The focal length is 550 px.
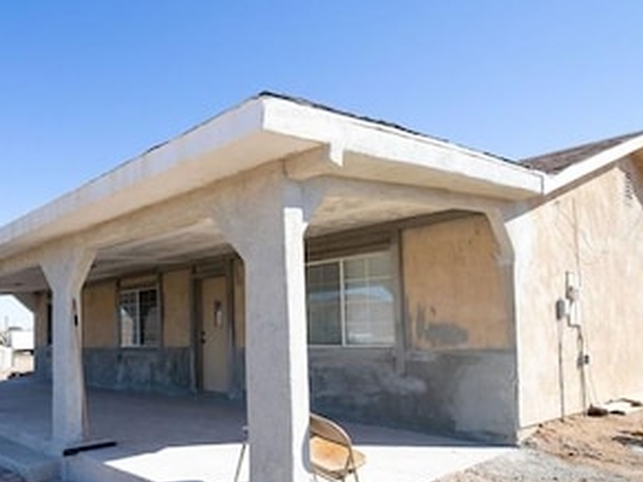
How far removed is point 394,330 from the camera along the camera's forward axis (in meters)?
8.12

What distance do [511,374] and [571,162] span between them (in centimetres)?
320

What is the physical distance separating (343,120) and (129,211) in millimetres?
2590

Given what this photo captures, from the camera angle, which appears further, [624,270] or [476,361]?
[624,270]

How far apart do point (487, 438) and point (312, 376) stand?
2665mm

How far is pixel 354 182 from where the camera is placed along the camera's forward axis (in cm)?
513

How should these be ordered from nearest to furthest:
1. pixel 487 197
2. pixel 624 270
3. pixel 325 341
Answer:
pixel 487 197 < pixel 325 341 < pixel 624 270

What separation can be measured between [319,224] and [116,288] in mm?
7276

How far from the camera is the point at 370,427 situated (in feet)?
26.8

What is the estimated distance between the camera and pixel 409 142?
4966mm

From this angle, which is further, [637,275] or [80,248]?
[637,275]

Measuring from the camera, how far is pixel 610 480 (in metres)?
6.08

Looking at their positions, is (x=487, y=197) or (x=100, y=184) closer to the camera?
(x=100, y=184)

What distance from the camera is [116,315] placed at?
1305cm

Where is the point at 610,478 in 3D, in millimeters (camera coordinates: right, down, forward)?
(2713, 2393, 6162)

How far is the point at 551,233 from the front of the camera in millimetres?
8382

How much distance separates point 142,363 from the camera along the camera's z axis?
12.2m

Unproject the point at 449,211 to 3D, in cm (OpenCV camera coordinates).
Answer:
(146, -32, 769)

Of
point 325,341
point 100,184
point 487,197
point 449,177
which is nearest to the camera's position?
point 100,184

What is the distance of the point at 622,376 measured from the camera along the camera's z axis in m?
9.96

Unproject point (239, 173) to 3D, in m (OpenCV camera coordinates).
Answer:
(-0.71, -0.54, 4.57)

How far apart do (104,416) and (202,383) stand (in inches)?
113

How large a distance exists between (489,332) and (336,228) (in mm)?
2464
